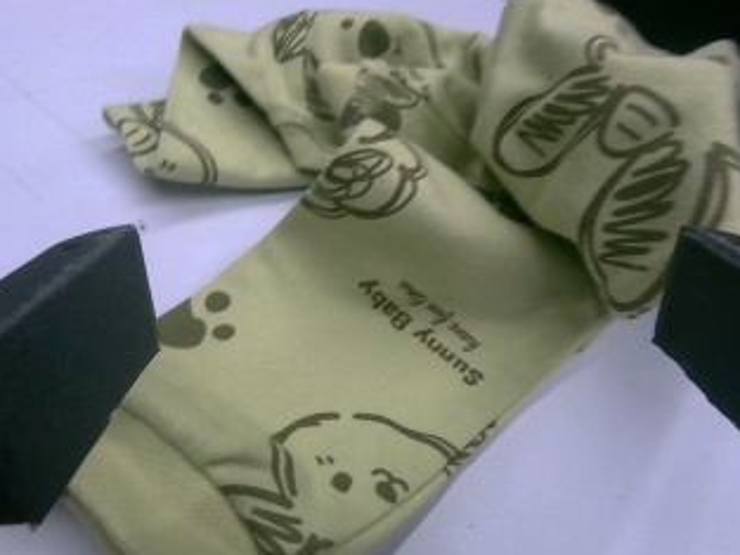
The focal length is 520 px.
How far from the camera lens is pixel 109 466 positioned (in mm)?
124

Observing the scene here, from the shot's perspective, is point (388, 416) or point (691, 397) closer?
point (388, 416)

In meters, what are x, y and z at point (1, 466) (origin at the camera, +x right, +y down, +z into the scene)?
(-0.039, 0.020, 0.055)

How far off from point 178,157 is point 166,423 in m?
0.10

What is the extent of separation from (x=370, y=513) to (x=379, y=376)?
0.132ft

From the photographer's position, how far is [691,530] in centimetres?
14.0

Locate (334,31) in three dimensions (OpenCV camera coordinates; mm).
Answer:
(-14, -101, 210)

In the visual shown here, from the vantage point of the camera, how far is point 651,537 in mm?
137

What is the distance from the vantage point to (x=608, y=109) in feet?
0.53

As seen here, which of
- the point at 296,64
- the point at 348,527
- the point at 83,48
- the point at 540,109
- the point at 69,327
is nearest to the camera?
the point at 69,327

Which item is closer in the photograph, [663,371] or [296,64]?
[663,371]

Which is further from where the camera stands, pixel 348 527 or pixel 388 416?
pixel 388 416

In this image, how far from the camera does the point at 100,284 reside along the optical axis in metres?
0.07

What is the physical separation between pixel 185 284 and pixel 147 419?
0.167 ft

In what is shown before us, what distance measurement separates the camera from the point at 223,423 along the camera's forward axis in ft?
0.44

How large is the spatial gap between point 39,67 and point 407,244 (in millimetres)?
201

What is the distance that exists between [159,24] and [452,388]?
26.7cm

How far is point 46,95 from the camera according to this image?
22.4 centimetres

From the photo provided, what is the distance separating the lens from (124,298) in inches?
3.01

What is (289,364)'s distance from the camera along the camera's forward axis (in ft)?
0.49

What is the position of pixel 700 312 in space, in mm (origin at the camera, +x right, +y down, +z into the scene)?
(46, 5, 70)

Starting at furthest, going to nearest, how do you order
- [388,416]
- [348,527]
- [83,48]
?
[83,48] > [388,416] > [348,527]

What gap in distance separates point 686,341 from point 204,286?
0.445 feet
